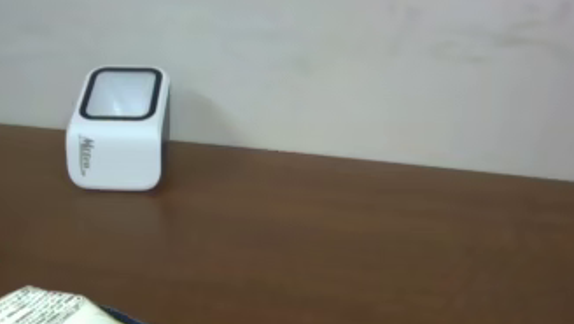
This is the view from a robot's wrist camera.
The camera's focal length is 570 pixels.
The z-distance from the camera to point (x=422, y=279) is 44 cm.
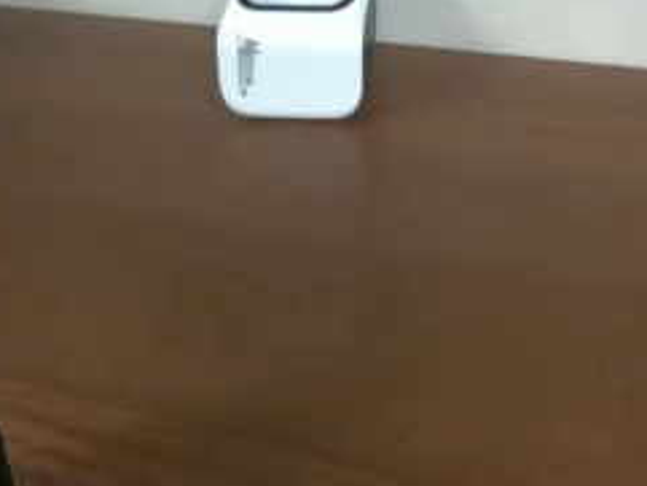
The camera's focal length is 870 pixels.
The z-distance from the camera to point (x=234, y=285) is 42 cm.
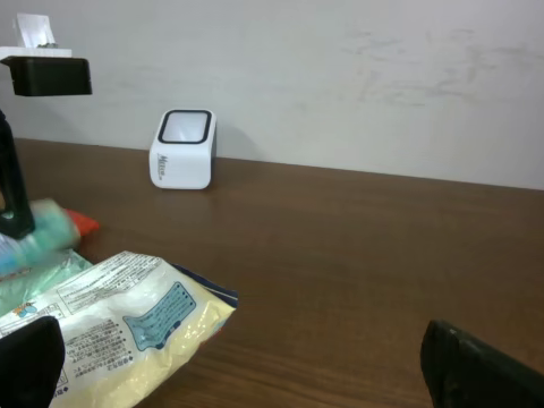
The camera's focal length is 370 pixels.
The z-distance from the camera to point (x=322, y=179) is 59 cm.
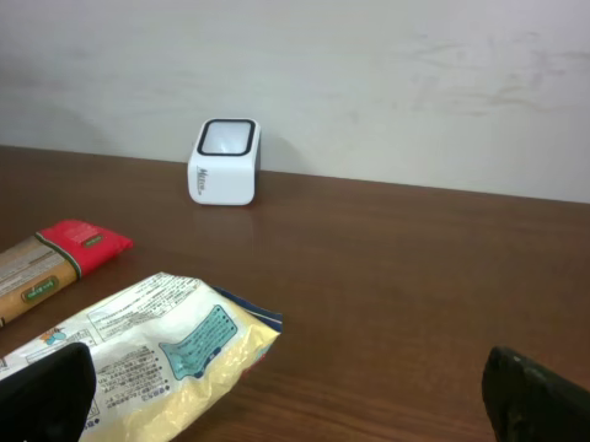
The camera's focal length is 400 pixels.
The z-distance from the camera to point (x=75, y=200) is 56 cm.
